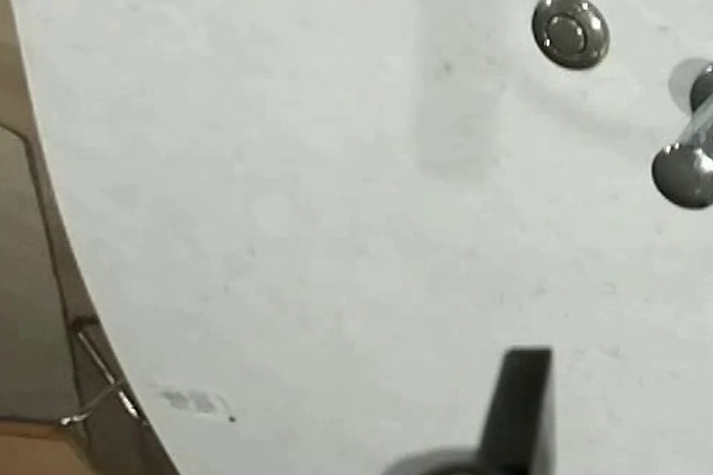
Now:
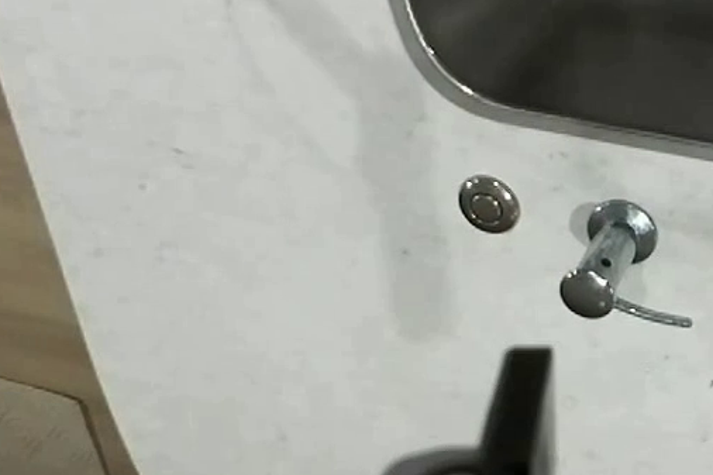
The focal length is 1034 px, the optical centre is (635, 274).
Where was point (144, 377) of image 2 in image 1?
[95, 146]
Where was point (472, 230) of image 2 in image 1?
[542, 59]
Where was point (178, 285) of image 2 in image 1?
[152, 46]
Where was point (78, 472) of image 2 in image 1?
[13, 212]
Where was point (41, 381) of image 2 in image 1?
out of view
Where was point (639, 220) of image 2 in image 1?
out of view
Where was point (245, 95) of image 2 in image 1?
out of view
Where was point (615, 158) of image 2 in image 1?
out of view
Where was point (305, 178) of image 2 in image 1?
out of view
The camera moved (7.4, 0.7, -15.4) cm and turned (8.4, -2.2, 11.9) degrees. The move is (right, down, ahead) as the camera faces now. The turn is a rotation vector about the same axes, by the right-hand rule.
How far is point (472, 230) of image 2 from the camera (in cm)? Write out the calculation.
Match in image 1: (542, 59)
Lens distortion: small
With the camera's turn undone = (542, 59) rotated by (-8.4, 2.2, -11.9) degrees = (557, 232)
Disparity in x = 557 − 472 = 85 px
Pixels from centre = 557 − 635 = -78 px
Depth = (focal length × move right − pixels from centre × move ahead) / disparity = (1034 × 7.4 − (-78) × (-15.4)) / 85 = (7651.6 − 1201.2) / 85 = 6450.4 / 85 = 75.9 cm
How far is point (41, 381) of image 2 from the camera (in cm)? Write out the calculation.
Match in image 1: out of view, so can't triangulate
Depth ≈ 282.5 cm
